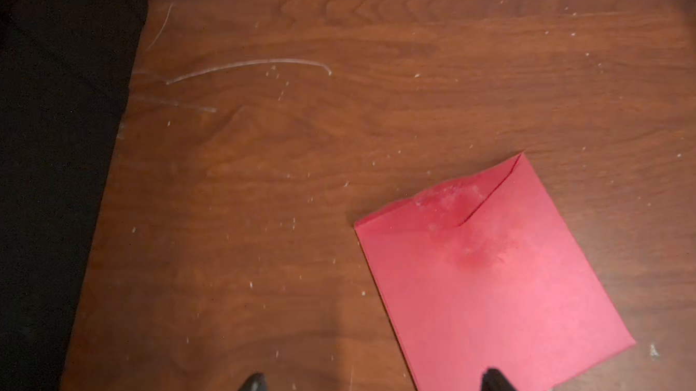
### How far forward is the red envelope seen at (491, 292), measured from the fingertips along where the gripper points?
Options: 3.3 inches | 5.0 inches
3.3 inches

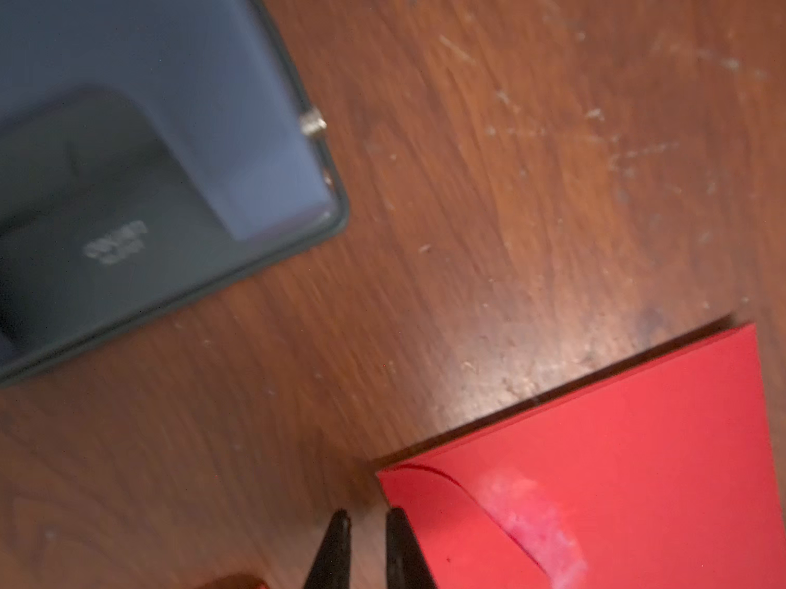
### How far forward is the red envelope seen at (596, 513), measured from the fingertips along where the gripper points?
0.4 inches

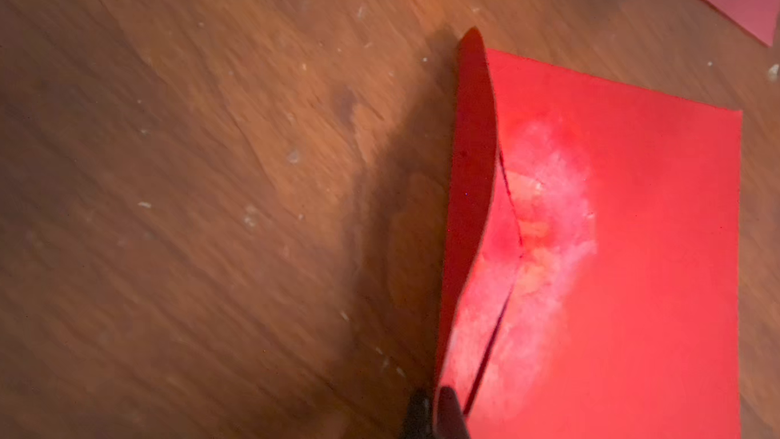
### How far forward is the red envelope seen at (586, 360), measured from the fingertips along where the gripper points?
0.8 inches

